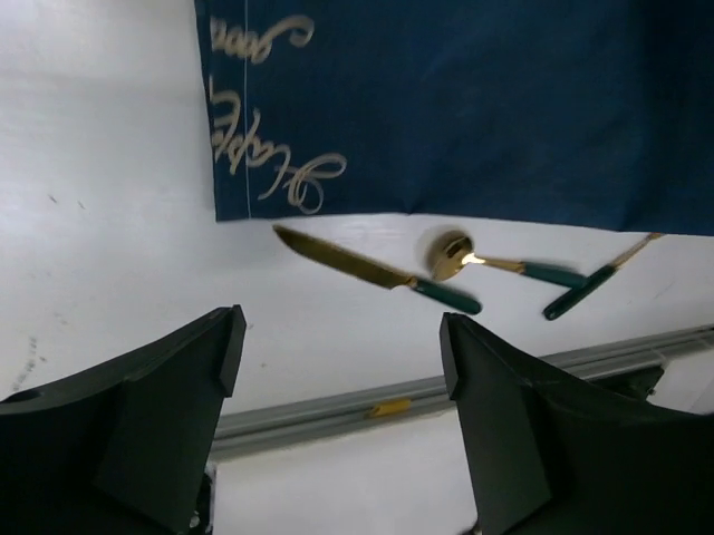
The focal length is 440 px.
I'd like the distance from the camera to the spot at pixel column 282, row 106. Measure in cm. 22.2 cm
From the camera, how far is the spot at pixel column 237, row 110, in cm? 21.5 cm
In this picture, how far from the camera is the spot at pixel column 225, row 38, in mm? 199 mm
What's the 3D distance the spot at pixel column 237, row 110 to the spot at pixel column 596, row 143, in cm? 26.2 cm
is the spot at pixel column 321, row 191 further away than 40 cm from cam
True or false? false
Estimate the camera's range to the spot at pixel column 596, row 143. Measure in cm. 32.5 cm
